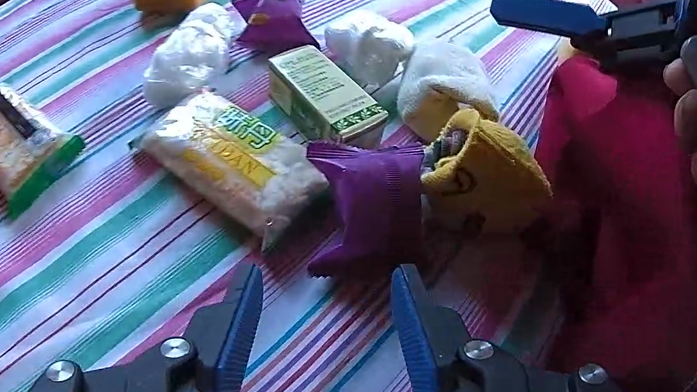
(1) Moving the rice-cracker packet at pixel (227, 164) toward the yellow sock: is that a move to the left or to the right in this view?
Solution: Right.
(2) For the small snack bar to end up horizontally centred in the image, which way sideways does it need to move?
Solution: Right.
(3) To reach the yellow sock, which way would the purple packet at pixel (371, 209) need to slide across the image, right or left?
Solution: Right.
